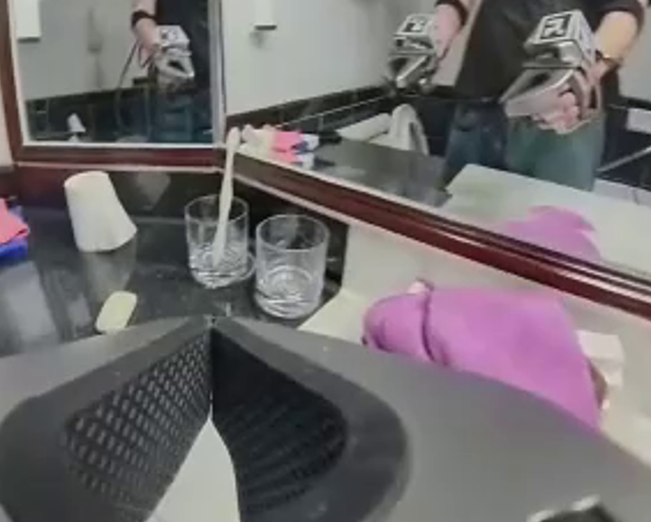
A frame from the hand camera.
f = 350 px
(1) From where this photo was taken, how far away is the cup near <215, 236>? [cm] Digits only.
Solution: 39.4
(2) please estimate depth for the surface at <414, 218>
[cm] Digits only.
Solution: 35.4
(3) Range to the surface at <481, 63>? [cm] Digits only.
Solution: 75.2
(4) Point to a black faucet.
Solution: no black faucet in view
